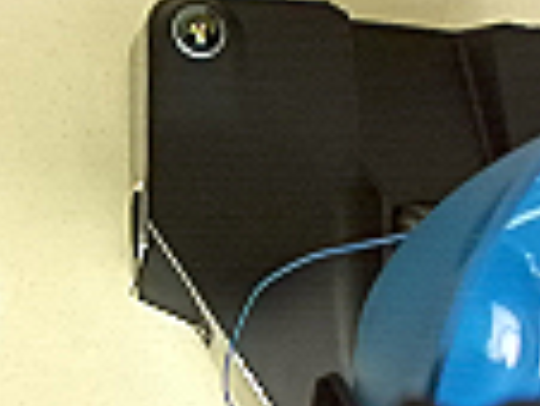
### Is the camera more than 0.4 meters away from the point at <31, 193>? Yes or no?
Yes

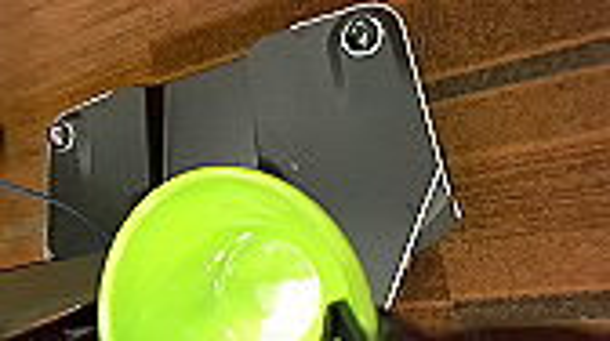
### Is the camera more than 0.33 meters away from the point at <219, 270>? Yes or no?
No

